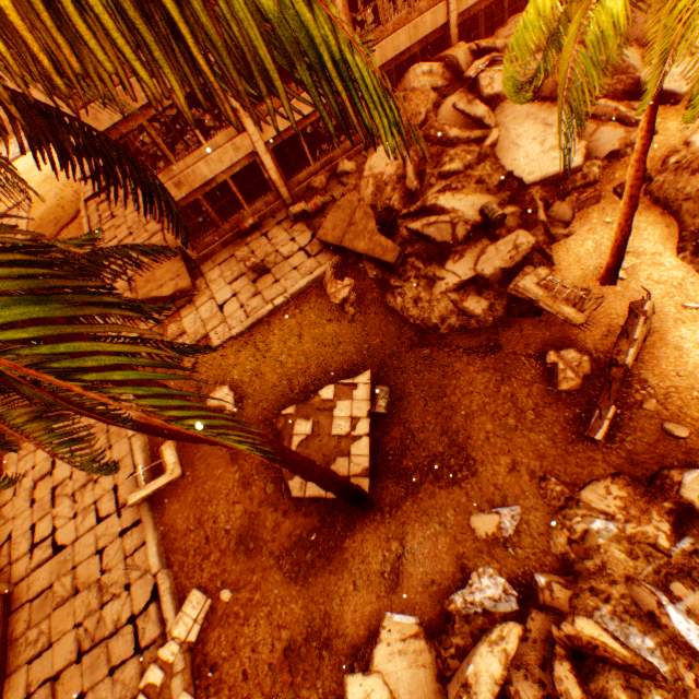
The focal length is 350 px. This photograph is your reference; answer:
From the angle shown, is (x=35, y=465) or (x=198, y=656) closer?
(x=198, y=656)

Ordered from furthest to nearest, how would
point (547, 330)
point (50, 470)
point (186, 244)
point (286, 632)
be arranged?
point (50, 470), point (547, 330), point (286, 632), point (186, 244)

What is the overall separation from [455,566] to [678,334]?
7590 mm

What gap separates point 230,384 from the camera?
40.3 feet

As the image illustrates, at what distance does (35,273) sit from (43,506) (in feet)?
50.1

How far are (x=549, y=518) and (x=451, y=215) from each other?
29.3 ft

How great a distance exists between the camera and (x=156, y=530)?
10.7 m

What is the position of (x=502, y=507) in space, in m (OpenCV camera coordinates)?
(3.52, 3.62, 8.02)

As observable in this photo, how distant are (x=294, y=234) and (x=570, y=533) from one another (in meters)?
13.7

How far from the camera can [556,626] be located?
19.2ft

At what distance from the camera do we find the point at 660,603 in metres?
5.78

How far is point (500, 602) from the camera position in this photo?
23.1 feet

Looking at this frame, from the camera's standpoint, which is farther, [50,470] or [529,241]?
[50,470]

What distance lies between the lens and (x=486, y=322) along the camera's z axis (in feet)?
35.7

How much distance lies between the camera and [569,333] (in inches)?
378

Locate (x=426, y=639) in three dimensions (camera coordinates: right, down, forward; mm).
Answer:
(1557, 5863, 7066)

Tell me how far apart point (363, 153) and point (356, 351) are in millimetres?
10504

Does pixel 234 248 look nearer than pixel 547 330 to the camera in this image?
No

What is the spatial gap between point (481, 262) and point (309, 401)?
22.7ft

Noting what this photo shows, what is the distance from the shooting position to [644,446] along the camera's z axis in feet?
25.5

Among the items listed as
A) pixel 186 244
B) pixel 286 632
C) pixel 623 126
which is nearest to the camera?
pixel 186 244

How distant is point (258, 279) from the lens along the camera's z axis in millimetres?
14344

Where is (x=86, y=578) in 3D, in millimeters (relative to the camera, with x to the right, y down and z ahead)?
(-8003, 6971, 10648)
